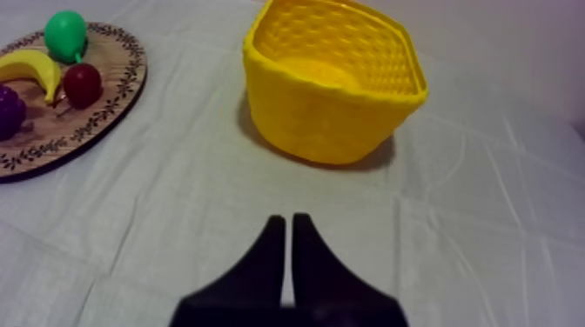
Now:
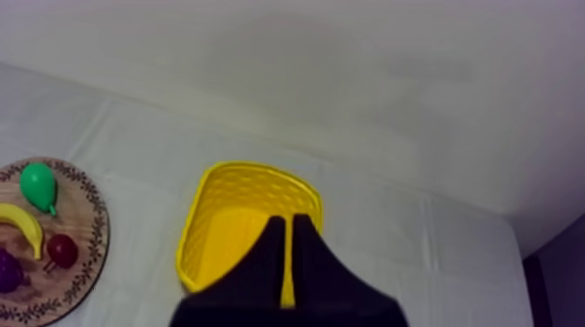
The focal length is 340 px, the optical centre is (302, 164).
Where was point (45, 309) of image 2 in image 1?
[44, 150]
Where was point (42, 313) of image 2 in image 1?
[38, 155]
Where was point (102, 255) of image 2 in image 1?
[134, 90]
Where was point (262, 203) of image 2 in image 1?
[333, 52]
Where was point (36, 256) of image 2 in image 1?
[48, 98]
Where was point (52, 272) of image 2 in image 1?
[64, 115]
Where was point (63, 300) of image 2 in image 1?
[70, 138]
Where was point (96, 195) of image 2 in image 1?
[134, 43]
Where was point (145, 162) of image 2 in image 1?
[194, 24]
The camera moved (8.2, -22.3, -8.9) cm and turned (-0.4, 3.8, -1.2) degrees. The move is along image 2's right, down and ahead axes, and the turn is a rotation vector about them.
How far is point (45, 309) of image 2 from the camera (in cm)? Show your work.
In image 1: (44, 150)
Lens distortion: too large to triangulate
Depth: about 34.0 cm
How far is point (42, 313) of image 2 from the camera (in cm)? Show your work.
In image 1: (38, 155)
Lens distortion: too large to triangulate
Depth: about 33.4 cm
